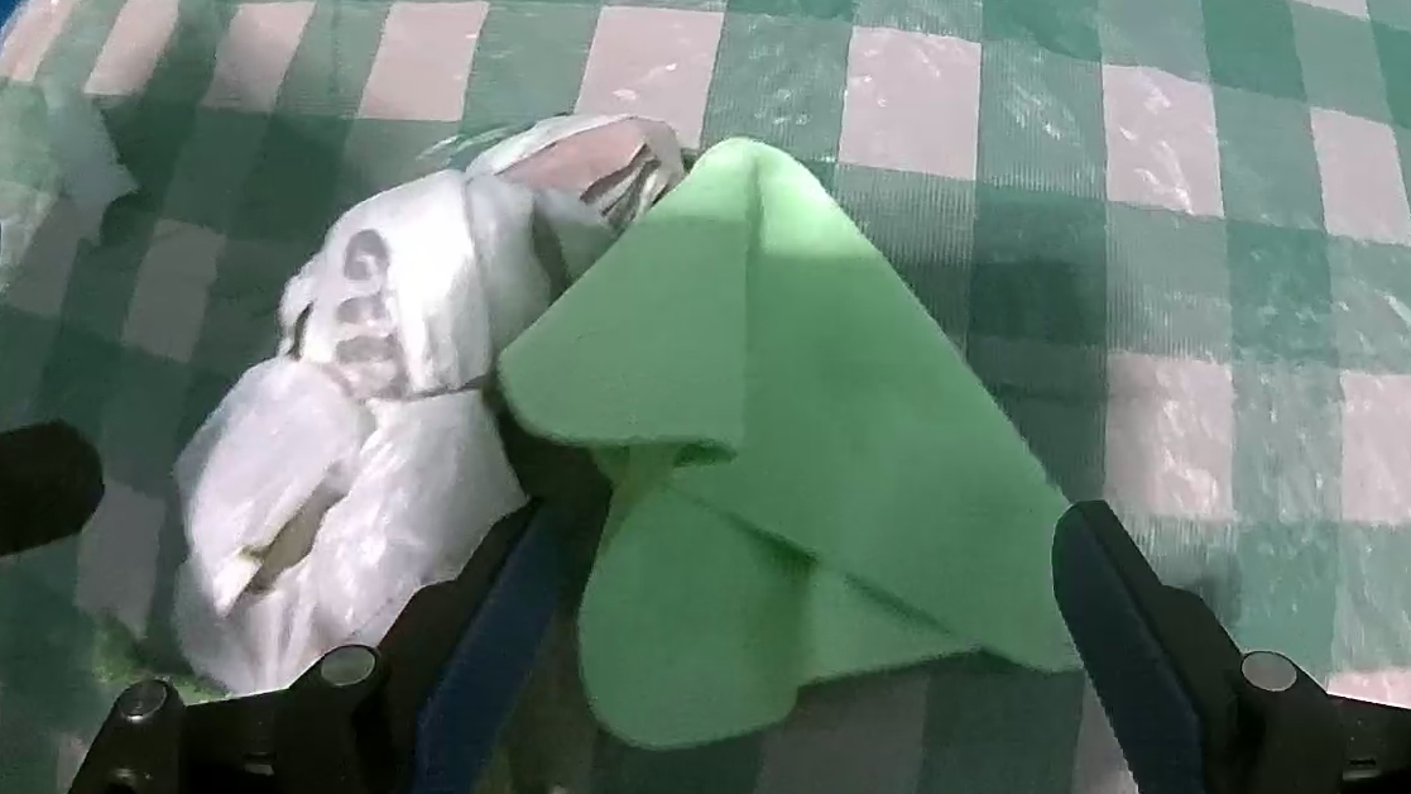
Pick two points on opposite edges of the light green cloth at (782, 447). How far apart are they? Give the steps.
Actual size ≈ 9.2 cm
Edge pixels: (702, 159), (846, 673)
Apparent size = √((846 - 702)² + (673 - 159)²) = 534 px
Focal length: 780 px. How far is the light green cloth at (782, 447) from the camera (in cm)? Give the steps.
Distance = focal length · actual size / apparent size = 780 · 9.2 / 534 = 13.4 cm
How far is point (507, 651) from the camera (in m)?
0.09
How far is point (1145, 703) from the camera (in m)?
0.07
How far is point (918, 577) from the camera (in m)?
0.13
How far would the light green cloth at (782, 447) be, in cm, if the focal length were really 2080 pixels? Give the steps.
Distance = focal length · actual size / apparent size = 2080 · 9.2 / 534 = 35.8 cm
